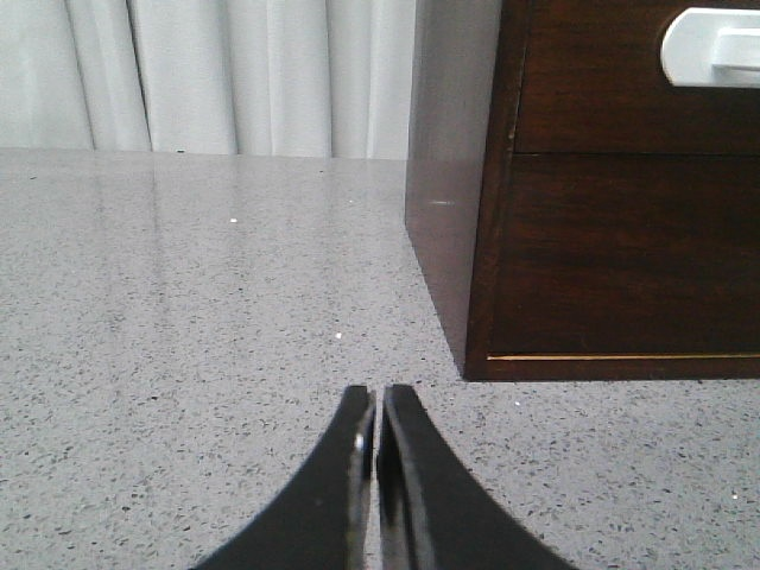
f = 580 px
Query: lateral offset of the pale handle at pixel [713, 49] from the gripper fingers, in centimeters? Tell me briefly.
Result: I'd say 13.3 cm right.
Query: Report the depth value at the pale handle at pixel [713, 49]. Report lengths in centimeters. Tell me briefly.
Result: About 23.3 cm from the camera.
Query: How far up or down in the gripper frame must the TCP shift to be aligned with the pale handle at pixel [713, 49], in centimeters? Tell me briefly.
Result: About 6.8 cm up.
